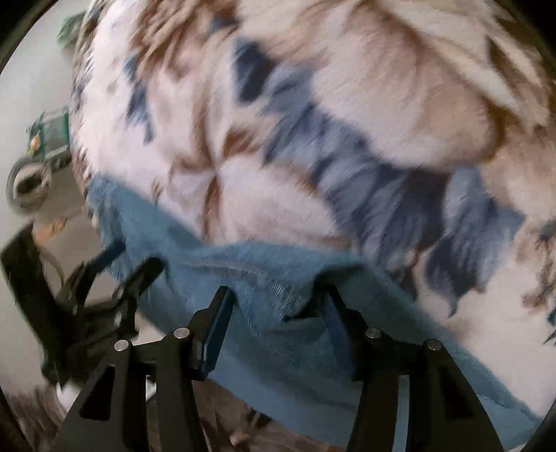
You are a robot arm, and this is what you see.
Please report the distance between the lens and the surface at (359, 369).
~2.3 inches
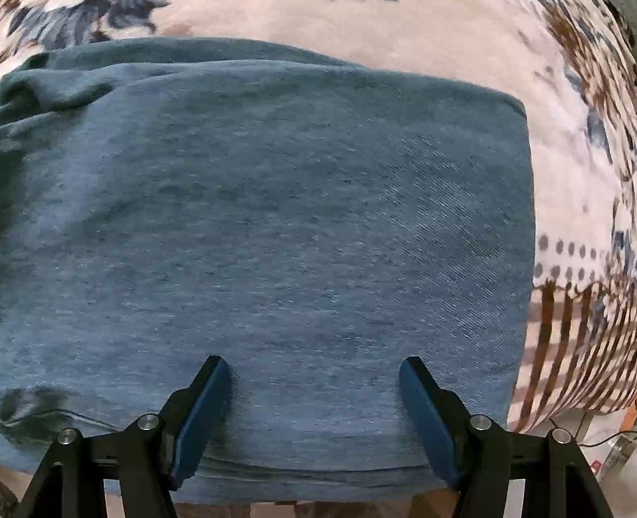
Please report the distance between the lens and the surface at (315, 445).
~4.1 inches
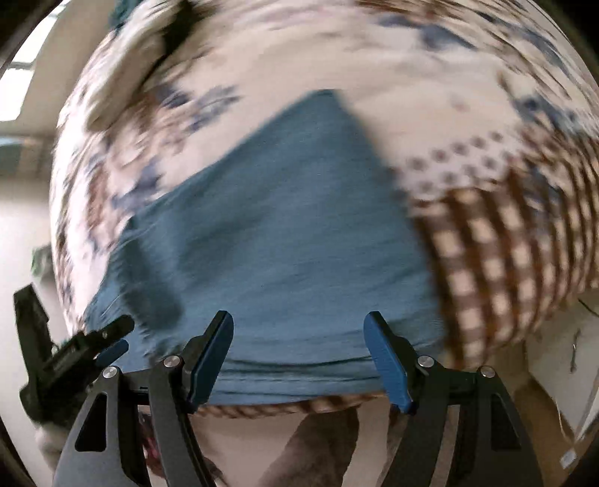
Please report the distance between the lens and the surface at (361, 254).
~5.5 inches
